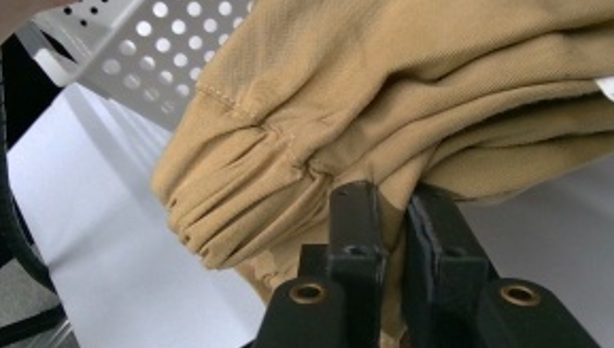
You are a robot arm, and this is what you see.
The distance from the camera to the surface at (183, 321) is twenty-seven centimetres.
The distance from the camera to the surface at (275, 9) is thirteen centimetres.
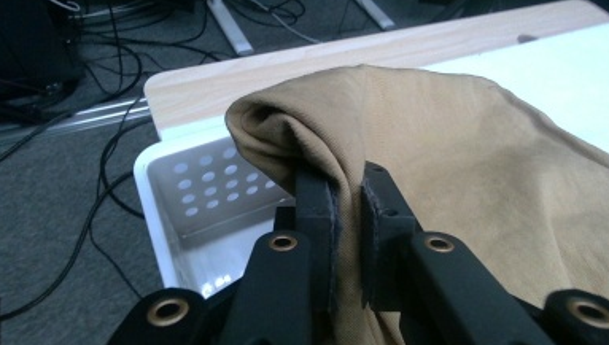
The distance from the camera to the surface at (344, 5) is one hundred seventy-one centimetres.
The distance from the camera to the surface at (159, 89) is thirty-five centimetres.
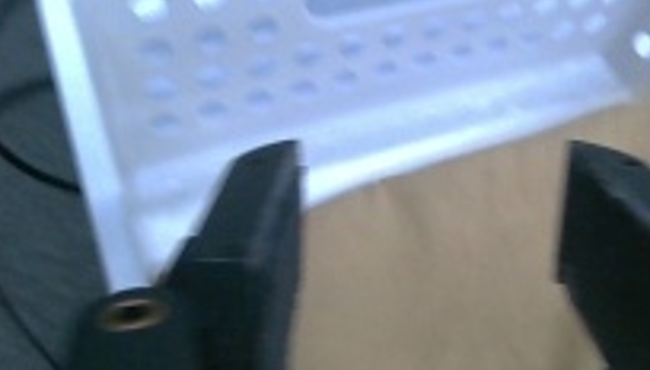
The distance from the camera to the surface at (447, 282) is nineteen centimetres.
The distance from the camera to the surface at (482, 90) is twenty-five centimetres.
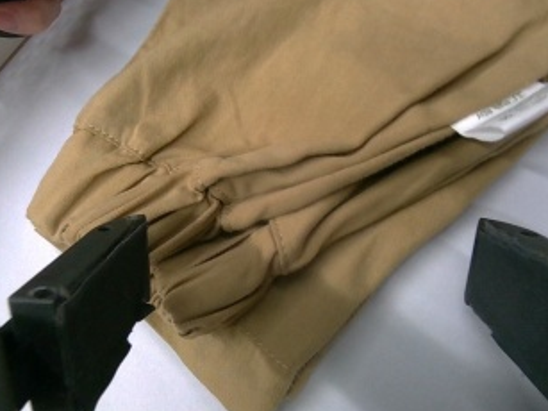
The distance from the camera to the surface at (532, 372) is seven centimetres.
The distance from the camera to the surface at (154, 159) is thirteen centimetres.
